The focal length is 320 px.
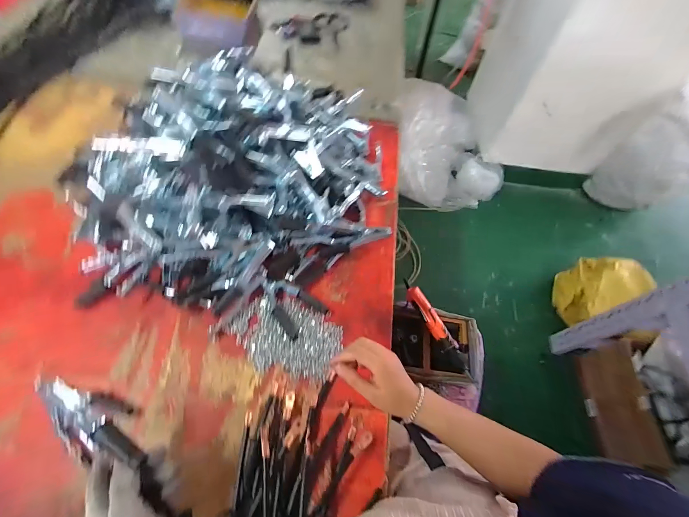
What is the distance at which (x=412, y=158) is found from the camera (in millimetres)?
1623

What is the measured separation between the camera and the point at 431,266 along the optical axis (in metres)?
1.67

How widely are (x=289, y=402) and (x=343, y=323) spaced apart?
158 mm

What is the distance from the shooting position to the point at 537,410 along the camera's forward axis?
141.2 centimetres

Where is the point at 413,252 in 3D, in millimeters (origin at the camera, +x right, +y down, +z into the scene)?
(353, -32, 1627)

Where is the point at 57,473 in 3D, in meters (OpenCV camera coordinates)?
(-0.393, 0.293, 0.435)

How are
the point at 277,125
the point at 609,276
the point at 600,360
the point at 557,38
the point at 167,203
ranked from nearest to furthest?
the point at 167,203, the point at 277,125, the point at 600,360, the point at 557,38, the point at 609,276

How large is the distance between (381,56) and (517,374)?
4.737 ft

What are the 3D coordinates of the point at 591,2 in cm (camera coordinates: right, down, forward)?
(89.8, -92.9, 115.7)

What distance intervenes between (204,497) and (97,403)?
0.20 m

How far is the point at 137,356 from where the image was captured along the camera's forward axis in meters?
0.52

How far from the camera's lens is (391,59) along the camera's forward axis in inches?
40.07

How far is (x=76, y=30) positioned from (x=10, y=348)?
98.6 cm

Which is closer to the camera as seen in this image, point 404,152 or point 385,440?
point 385,440

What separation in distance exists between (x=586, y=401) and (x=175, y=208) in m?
1.55

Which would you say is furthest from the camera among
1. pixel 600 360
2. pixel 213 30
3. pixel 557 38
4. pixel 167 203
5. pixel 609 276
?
pixel 609 276

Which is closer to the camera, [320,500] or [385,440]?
[320,500]

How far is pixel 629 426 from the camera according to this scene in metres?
1.10

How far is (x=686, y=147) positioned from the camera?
159.7 centimetres

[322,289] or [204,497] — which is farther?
[322,289]

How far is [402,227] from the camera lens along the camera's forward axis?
1.70 m

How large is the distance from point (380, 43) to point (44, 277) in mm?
1104

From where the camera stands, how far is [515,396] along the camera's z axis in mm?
1481
